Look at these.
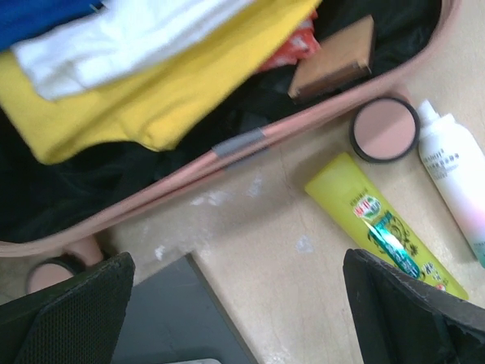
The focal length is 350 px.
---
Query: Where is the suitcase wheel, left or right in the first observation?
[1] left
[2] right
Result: [2]
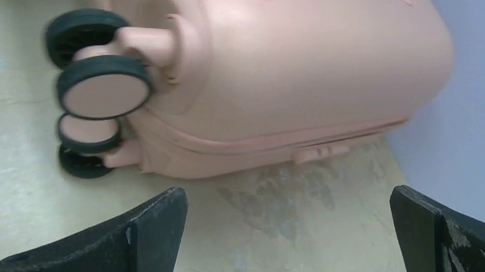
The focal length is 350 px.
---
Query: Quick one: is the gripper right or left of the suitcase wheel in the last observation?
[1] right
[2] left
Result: [1]
